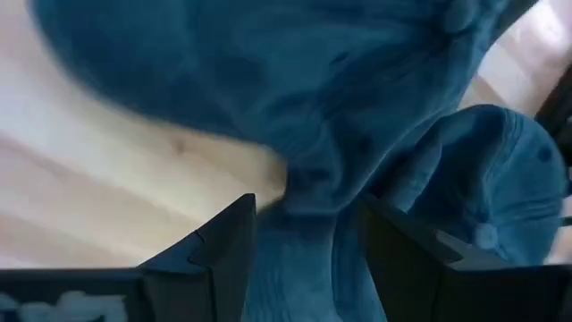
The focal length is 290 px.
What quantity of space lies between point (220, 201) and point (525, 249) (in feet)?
0.908

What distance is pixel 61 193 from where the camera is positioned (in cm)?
18.6

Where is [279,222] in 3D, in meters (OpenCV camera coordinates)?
(-0.004, 0.046, 0.220)

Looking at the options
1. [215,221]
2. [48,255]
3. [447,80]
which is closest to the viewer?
[215,221]

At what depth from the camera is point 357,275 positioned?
0.218 meters

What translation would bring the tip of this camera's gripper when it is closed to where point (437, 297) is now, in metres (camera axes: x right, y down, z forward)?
(0.022, 0.010, -0.048)

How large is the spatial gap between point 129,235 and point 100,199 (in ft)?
0.104

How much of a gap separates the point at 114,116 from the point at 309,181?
13.1 cm

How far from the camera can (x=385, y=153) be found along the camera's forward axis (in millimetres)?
169

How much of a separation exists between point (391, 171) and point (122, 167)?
189 mm

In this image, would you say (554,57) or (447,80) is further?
(554,57)

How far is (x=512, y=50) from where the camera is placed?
0.259 metres

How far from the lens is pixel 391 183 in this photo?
0.701 feet

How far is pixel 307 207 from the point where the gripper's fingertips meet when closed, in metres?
0.085

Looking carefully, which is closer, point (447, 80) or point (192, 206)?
point (447, 80)

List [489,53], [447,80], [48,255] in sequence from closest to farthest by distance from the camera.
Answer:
[447,80]
[48,255]
[489,53]

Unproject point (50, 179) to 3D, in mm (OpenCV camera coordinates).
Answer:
(-149, 11, 183)

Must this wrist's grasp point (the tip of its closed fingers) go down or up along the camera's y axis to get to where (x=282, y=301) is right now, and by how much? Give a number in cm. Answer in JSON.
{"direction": "down", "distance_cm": 8.8}

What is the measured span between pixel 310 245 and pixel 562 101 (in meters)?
0.264

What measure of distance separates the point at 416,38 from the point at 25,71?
8.92 inches

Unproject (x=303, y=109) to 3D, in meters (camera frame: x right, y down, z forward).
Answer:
(0.012, -0.032, 0.181)

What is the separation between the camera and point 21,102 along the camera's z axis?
0.554 ft

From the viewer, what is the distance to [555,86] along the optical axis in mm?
282

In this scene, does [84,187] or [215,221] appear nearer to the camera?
[215,221]

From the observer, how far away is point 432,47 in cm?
16.5

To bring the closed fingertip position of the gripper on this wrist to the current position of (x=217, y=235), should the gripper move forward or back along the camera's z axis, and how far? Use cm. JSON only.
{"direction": "back", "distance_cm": 3.8}

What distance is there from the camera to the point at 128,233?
0.204 meters
